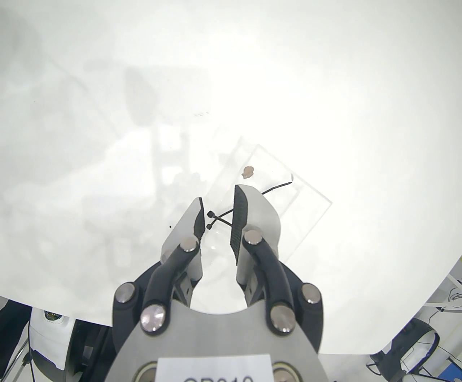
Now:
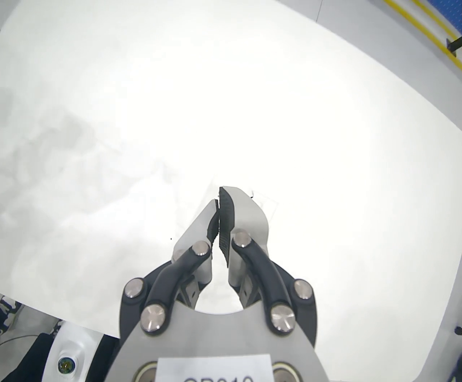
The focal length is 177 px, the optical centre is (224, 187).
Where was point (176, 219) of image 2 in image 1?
[180, 202]
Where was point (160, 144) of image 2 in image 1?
[158, 82]
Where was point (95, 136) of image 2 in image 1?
[47, 56]
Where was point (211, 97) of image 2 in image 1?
[252, 6]
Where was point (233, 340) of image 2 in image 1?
on the gripper
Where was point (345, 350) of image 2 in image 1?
[335, 332]
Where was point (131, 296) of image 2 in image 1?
on the gripper
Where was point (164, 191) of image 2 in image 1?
[163, 161]
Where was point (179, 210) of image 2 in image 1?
[184, 190]
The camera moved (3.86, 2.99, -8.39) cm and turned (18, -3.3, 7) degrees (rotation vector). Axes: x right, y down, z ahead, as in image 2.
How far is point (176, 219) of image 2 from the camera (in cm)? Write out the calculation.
In image 1: (180, 202)
Lens distortion: small
With the camera's turn undone = (180, 202) rotated by (-18, 3.3, -7) degrees = (193, 266)
Parallax in y = 266 − 219 = 47 px
Pixels from centre = 266 − 187 = 79 px
Depth = (focal length × move down − pixels from centre × move ahead) / parallax = (177 × 2.99 − 79 × (-8.39)) / 47 = (529.23 − (-662.81)) / 47 = 1192.04 / 47 = 25.4 cm
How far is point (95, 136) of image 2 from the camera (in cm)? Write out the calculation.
In image 1: (47, 56)
Lens distortion: too large to triangulate
Depth ≈ 24.1 cm
